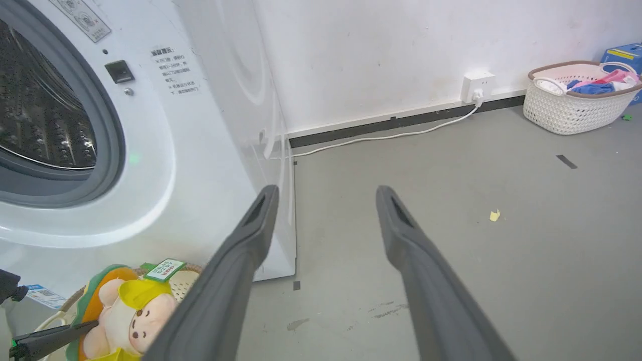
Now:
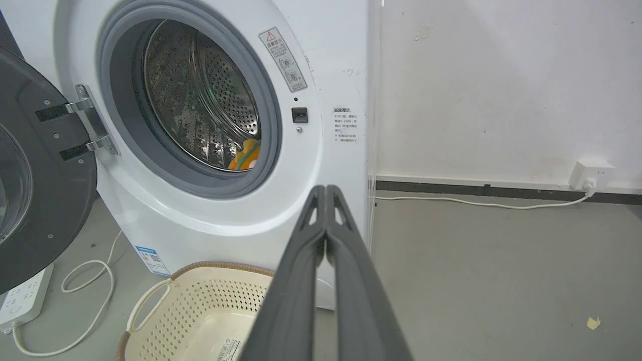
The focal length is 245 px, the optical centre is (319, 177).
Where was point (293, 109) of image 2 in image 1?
[107, 66]
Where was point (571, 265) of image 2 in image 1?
[471, 171]
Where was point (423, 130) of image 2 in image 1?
[320, 74]
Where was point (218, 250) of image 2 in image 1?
[111, 262]
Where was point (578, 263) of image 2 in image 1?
[476, 168]
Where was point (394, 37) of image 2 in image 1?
out of view
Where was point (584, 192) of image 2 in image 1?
[474, 104]
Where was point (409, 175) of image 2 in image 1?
[321, 125]
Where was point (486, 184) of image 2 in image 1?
[392, 117]
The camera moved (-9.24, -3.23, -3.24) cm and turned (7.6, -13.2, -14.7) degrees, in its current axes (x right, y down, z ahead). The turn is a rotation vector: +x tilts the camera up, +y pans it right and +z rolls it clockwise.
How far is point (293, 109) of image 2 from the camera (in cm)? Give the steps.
In image 1: (107, 66)
Lens distortion: too large to triangulate
Estimated depth ≈ 34.7 cm
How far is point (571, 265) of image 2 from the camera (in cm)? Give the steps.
In image 1: (471, 171)
Lens distortion: too large to triangulate
Estimated depth ≈ 61.3 cm
